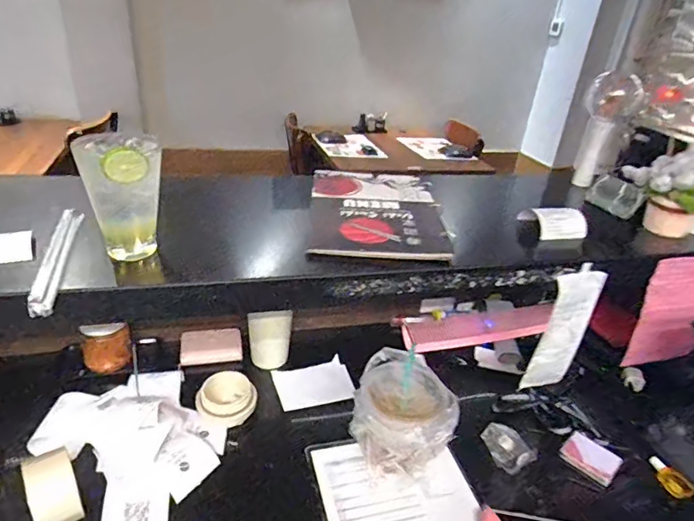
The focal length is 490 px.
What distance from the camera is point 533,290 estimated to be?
98.1cm

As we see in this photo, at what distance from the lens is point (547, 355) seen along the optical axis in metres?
0.775

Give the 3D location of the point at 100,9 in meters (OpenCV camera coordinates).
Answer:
(-1.164, -1.186, 2.297)

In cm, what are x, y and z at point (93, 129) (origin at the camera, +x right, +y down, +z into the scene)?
(-113.3, -58.5, 216.8)

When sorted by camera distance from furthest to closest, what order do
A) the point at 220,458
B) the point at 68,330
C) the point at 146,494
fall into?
the point at 68,330, the point at 220,458, the point at 146,494

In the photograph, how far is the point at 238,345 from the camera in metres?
0.900

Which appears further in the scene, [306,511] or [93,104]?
[93,104]

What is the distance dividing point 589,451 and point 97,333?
2.666 ft

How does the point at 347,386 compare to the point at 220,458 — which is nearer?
the point at 220,458

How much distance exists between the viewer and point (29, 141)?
93.51 inches

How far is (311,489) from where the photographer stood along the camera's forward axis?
68.6cm

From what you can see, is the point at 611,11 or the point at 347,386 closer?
the point at 347,386

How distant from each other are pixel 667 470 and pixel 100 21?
2726 millimetres

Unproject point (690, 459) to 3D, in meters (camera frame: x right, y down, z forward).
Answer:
(0.544, 0.315, 0.769)

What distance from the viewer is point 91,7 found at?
7.501 ft

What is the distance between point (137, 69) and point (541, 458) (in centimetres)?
248.9

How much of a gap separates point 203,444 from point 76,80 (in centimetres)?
235.2

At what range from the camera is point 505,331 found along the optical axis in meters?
0.978

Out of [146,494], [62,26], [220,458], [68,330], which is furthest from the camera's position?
[62,26]

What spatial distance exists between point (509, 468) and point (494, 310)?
369 millimetres

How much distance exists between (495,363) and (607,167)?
429mm

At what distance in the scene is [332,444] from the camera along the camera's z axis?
2.439ft

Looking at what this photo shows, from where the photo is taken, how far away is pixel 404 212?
0.731 m
